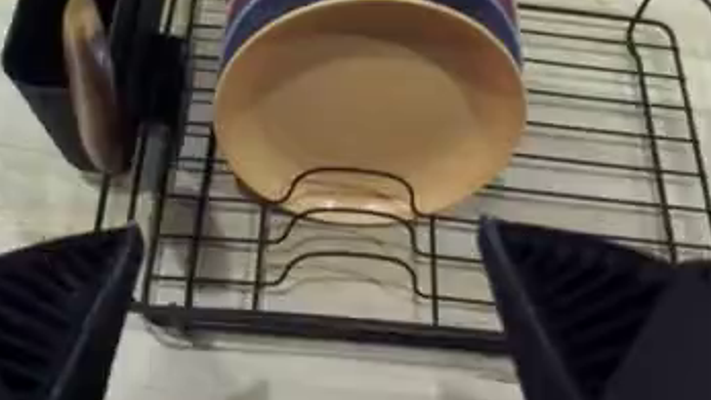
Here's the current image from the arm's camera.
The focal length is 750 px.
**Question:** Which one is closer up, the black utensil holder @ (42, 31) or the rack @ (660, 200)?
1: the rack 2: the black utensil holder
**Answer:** 2

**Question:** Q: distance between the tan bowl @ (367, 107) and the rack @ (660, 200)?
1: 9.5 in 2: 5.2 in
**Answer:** 1

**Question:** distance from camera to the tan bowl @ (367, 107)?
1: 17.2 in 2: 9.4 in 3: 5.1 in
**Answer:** 1

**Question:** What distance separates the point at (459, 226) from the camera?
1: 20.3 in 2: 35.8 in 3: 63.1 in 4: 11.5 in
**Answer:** 1

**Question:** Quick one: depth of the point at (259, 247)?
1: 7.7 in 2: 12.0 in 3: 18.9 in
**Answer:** 3

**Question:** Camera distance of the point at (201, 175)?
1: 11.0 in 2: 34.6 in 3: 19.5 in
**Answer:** 3

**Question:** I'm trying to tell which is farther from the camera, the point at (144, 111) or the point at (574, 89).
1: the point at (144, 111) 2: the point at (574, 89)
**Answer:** 2

